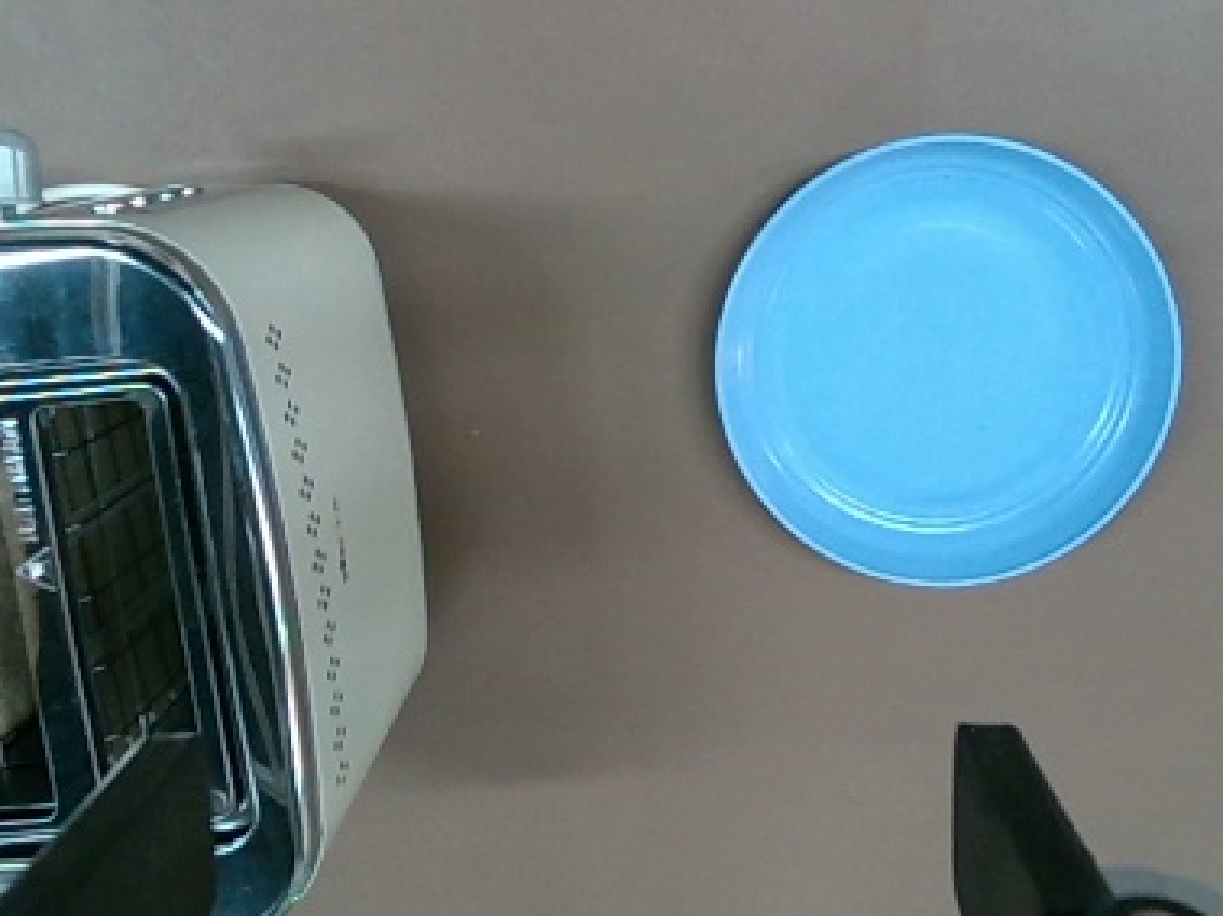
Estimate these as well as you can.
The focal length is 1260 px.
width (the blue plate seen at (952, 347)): 19.7 centimeters
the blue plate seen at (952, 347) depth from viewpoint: 55.0 centimeters
